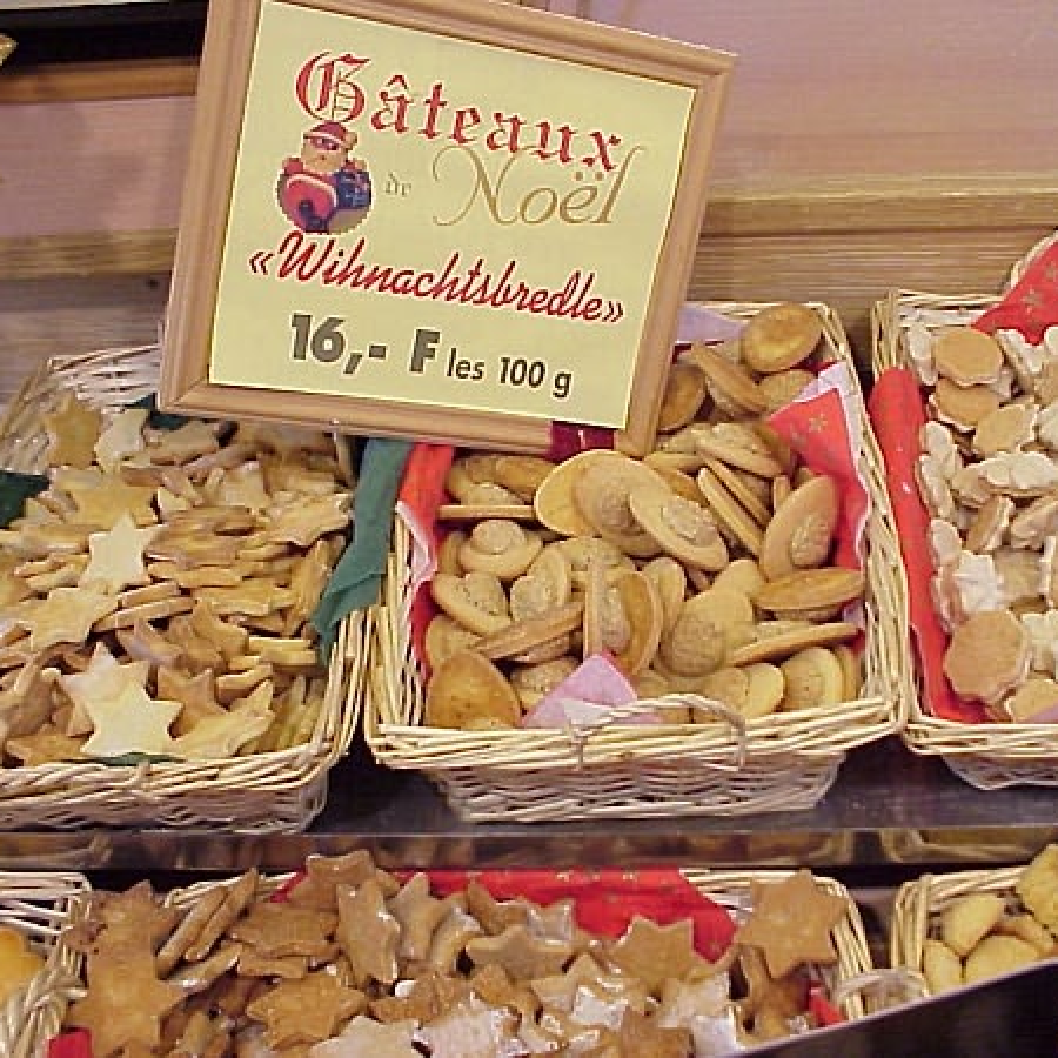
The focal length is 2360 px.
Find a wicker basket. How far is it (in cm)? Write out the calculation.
Location: (720, 889)
Endpoints: (78, 911), (896, 974)
Size in pixels = √((896 − 78)² + (974 − 911)²) = 820 px
Physical size ≈ 31.0 cm
Distance from the camera = focal length × physical size ÷ size in pixels = 2360 × 31.0 ÷ 820 = 89.2 cm
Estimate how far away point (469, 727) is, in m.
0.88
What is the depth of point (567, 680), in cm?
87.8
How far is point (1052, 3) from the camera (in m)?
0.99
